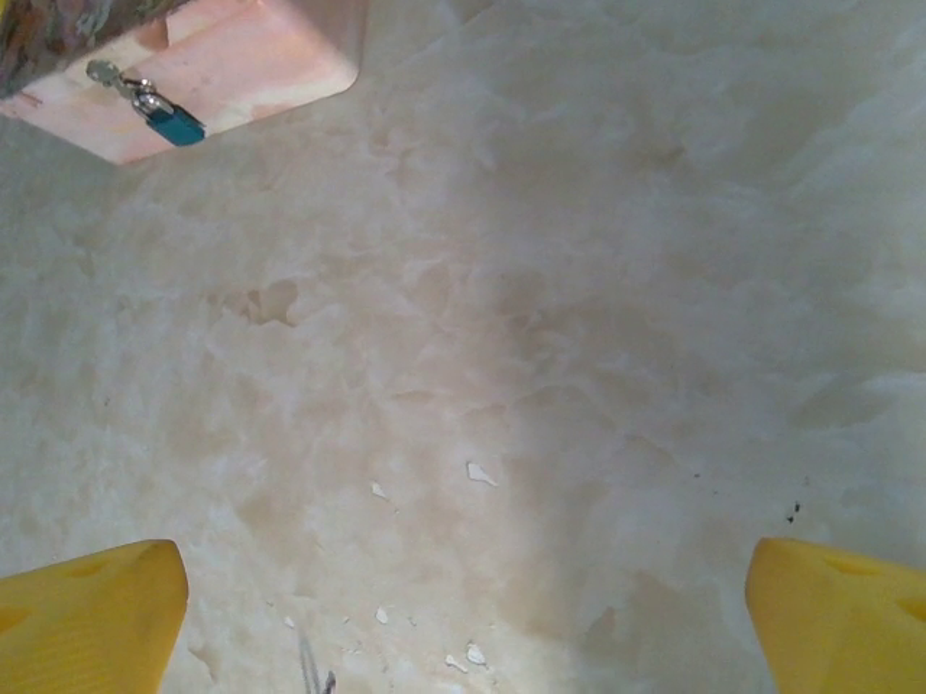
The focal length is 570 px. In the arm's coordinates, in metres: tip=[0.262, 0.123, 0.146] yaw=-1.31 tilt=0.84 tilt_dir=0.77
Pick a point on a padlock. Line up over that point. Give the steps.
Padlock: at (171, 122)
Spot straight below the gripper: (641, 531)
Offset right in the picture ≈ -0.255 m
Offset up in the picture ≈ 0.242 m
Picture right, in the arm's axes = (cos(yaw), sin(yaw)) = (cos(-1.31), sin(-1.31)) = (0.258, -0.966)
Picture up, in the arm's axes = (-sin(yaw), cos(yaw)) = (0.966, 0.258)
Move = offset right × picture right + offset up × picture up = -0.255 × (0.258, -0.966) + 0.242 × (0.966, 0.258) = (0.168, 0.309) m
New position = tip + move = (0.262, 0.123) + (0.168, 0.309) = (0.430, 0.432) m
Distance to move = √(0.168² + 0.309²) = 0.352 m
Lined up to begin with (within 0.02 m)? 0.352 ≥ 0.02, so no
